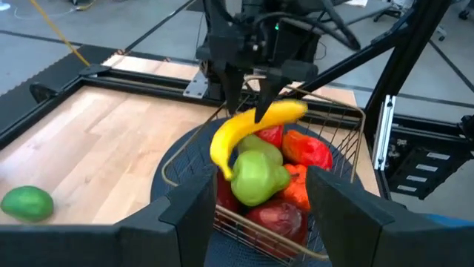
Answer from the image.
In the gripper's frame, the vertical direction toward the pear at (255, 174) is down.
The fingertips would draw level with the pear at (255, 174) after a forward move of 7.1 in.
